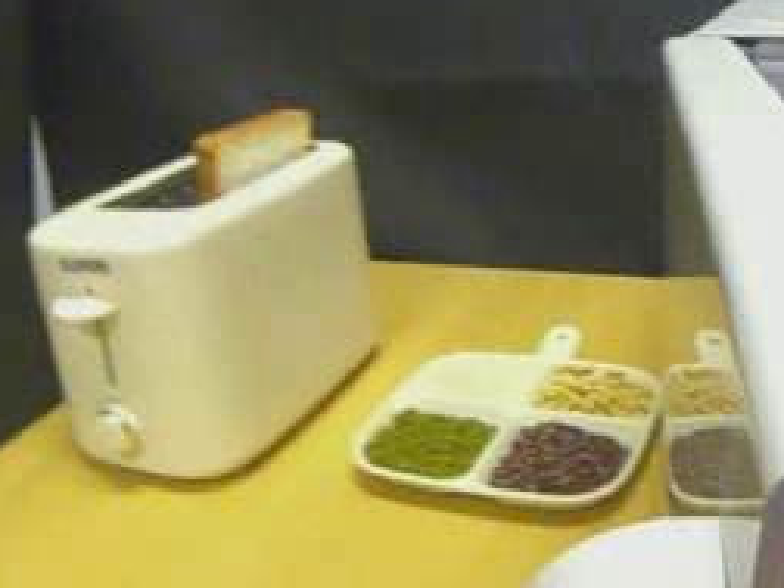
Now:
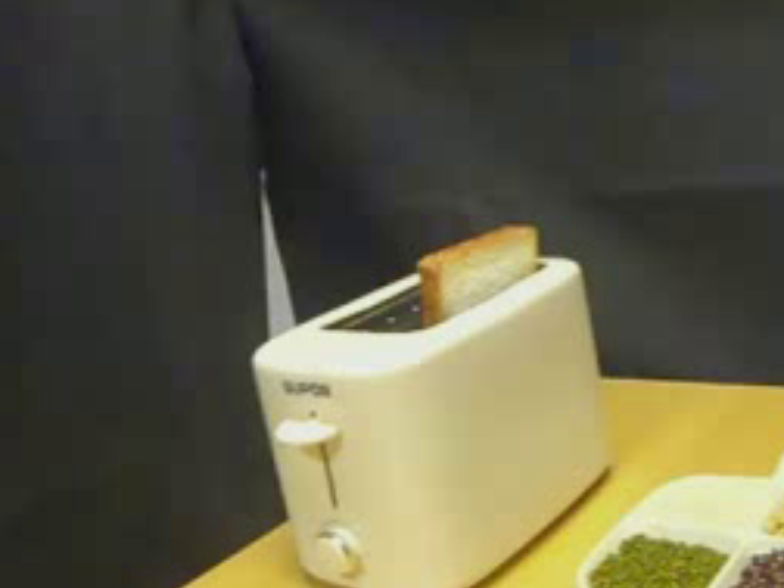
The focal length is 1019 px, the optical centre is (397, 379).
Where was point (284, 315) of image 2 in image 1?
[48, 202]
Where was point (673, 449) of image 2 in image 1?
[441, 326]
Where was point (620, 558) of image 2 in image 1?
[393, 431]
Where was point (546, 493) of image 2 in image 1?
[318, 368]
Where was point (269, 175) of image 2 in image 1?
[39, 64]
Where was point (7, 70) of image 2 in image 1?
out of view
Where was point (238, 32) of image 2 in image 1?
out of view
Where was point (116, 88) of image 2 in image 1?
out of view
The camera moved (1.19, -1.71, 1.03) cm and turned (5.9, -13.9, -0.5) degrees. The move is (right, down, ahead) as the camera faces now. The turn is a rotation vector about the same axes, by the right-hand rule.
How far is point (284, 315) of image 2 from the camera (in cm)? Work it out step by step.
Same point in image 1: (48, 202)
Lens distortion: too large to triangulate
Depth by eye: about 102.8 cm
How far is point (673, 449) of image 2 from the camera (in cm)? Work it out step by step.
Same point in image 1: (441, 326)
Lens distortion: too large to triangulate
Depth by eye: about 66.5 cm
